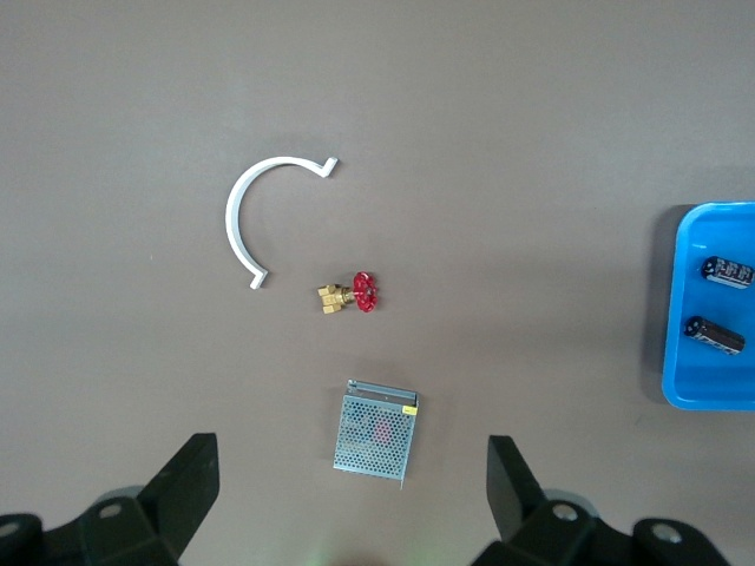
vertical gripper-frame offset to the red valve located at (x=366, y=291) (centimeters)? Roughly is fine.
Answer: 2 up
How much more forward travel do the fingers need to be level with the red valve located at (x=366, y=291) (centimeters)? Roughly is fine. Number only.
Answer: 41
